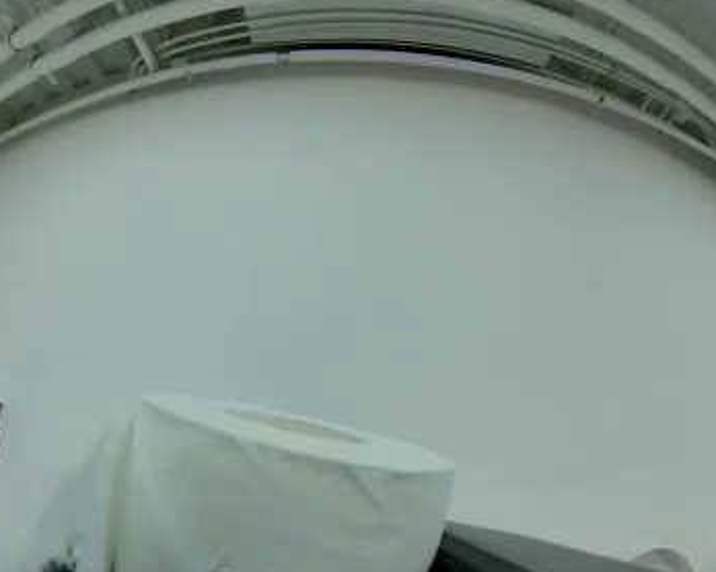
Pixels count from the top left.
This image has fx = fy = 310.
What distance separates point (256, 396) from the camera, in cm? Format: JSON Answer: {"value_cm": 66.9}
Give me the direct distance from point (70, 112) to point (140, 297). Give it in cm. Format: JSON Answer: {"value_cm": 144.9}
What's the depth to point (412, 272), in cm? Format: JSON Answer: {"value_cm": 82.6}
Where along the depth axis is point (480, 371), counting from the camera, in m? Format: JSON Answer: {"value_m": 0.735}
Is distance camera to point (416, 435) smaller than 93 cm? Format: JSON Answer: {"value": true}
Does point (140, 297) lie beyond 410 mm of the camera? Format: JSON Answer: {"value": true}
